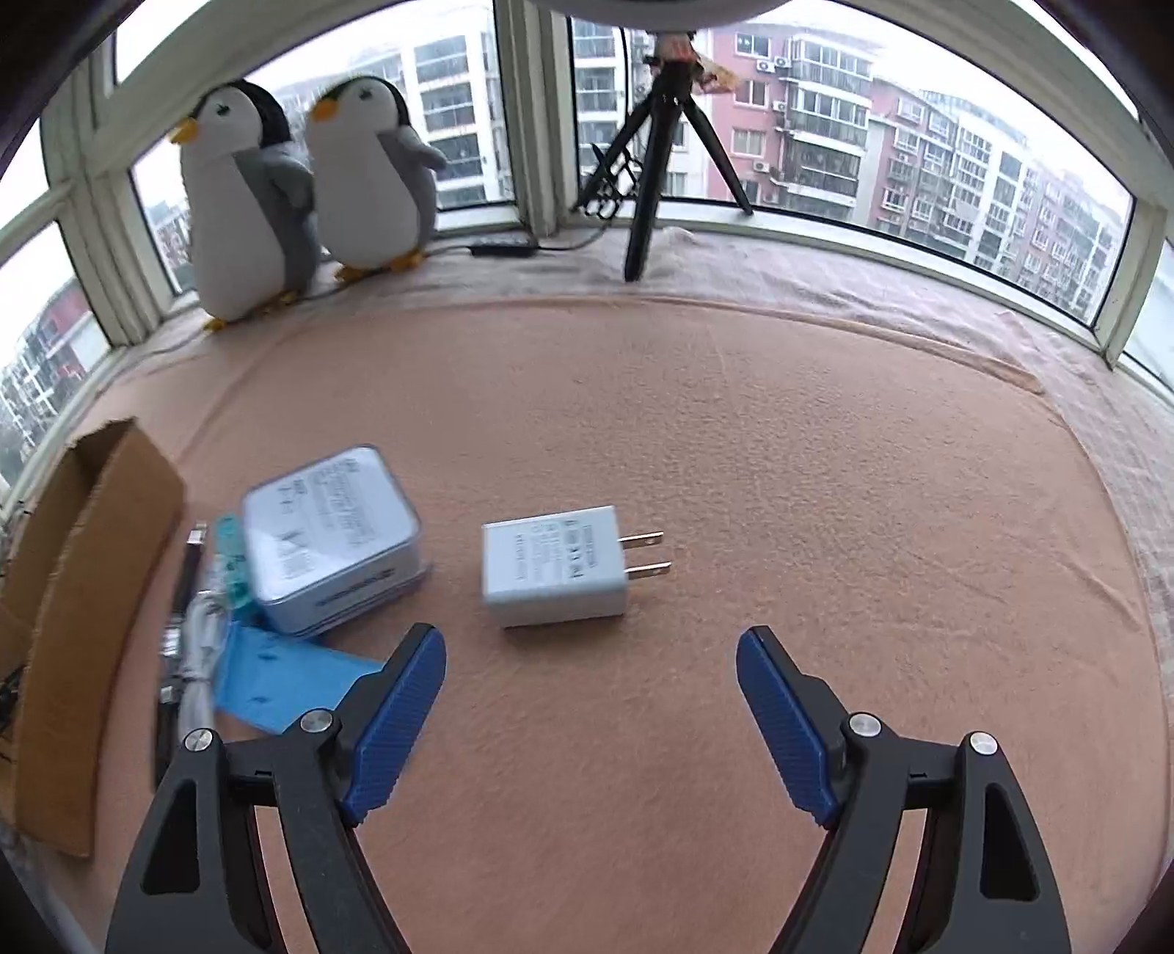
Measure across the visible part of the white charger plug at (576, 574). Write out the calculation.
Real size ≈ 3.7 cm
Edges: (568, 512), (582, 620)
Size in the image = sqrt((582 - 568)^2 + (620 - 512)^2) = 109 px
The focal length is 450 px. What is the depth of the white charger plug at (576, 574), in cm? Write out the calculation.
Depth = focal length * real size / size in the image = 450 * 3.7 / 109 = 15.3 cm
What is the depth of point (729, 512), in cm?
18.4
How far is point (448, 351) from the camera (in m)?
0.27
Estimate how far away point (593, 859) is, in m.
0.11
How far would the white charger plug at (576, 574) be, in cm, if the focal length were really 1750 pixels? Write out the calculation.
Depth = focal length * real size / size in the image = 1750 * 3.7 / 109 = 59.4 cm
